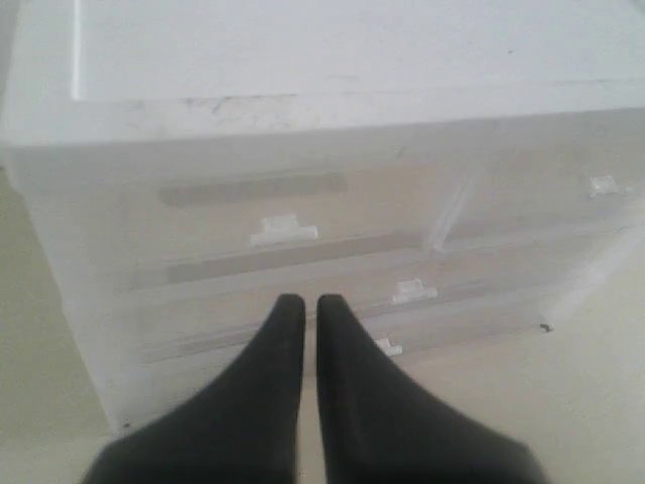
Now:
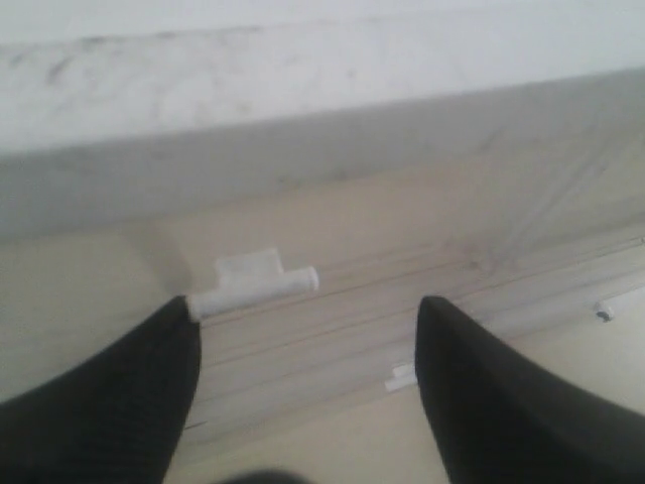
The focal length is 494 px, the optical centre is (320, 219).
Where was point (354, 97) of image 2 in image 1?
[334, 125]
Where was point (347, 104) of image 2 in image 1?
[331, 127]
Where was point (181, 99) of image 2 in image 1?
[263, 122]
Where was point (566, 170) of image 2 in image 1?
[464, 180]
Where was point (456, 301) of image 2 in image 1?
[411, 280]
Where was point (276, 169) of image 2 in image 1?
[299, 155]
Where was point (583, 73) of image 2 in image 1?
[443, 120]
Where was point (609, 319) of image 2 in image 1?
[549, 330]
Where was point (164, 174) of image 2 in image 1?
[253, 152]
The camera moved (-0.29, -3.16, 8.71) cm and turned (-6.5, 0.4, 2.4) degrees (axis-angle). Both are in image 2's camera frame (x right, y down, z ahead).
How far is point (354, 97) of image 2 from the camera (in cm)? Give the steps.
In image 1: (334, 125)
Lens distortion: small
With the camera's turn undone = (334, 125) rotated by (6.5, -0.4, -2.4) degrees = (326, 65)
Shift in y = 65 - 97 = -32 px
Pixels from centre = 65 - 219 = -154 px
Depth = (focal length * move down - pixels from centre * move ahead) / shift = (494 * (-3.16) - (-154) * 8.71) / (-32) = (-1561.04 - (-1341.34)) / (-32) = -219.7 / (-32) = 6.9 cm
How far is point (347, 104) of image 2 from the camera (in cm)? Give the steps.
In image 1: (331, 127)
Lens distortion: small
With the camera's turn undone = (331, 127) rotated by (6.5, -0.4, -2.4) degrees = (323, 67)
Shift in y = 67 - 104 = -37 px
Pixels from centre = 67 - 219 = -152 px
Depth = (focal length * move down - pixels from centre * move ahead) / shift = (494 * (-3.16) - (-152) * 8.71) / (-37) = (-1561.04 - (-1323.92)) / (-37) = -237.12 / (-37) = 6.4 cm
